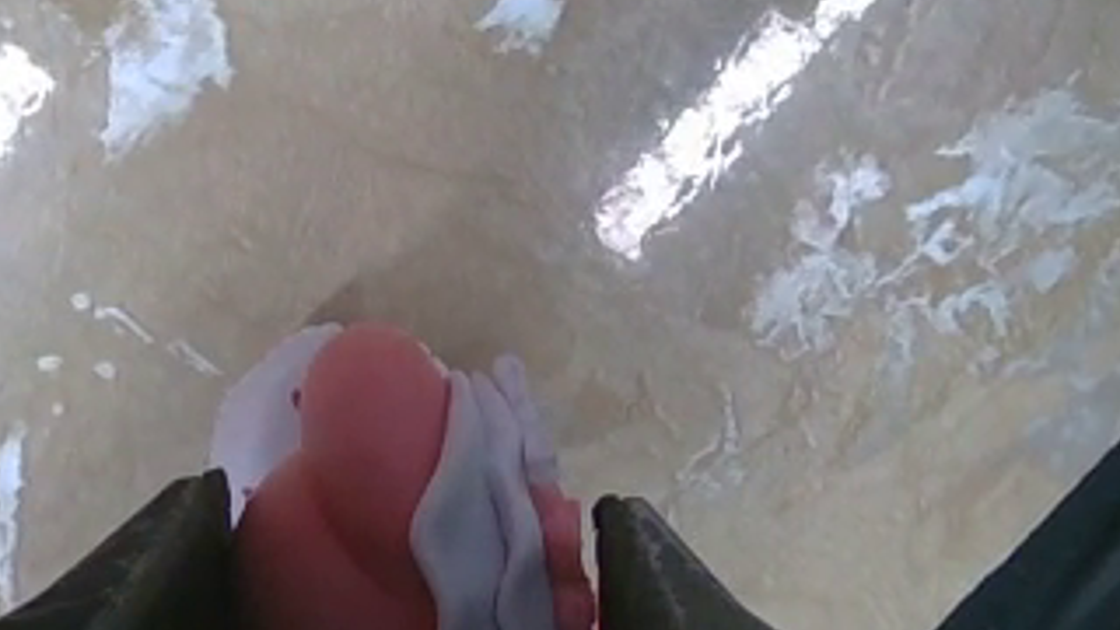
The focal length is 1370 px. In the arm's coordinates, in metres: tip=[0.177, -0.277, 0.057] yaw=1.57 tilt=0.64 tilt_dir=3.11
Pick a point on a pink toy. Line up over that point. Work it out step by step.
Pink toy: at (411, 551)
Where the gripper would land: (415, 516)
Error right in the picture ≈ 0.001 m
Error up in the picture ≈ 0.006 m (measured parallel to the ground, though from here the point appears below the landing spot)
Picture right, in the arm's axes = (cos(yaw), sin(yaw)) = (cos(1.57), sin(1.57)) = (0.001, 1.000)
Picture up, in the arm's axes = (-sin(yaw), cos(yaw)) = (-1.000, 0.001)
Move = error right × picture right + error up × picture up = 0.001 × (0.001, 1.000) + 0.006 × (-1.000, 0.001) = (-0.006, 0.001) m
Goal = tip + move = (0.177, -0.277) + (-0.006, 0.001) = (0.171, -0.276) m
Length of the move = √((-0.006)² + 0.001²) = 0.006 m
Lined up before the move (within 0.02 m)? 0.006 < 0.02, so yes
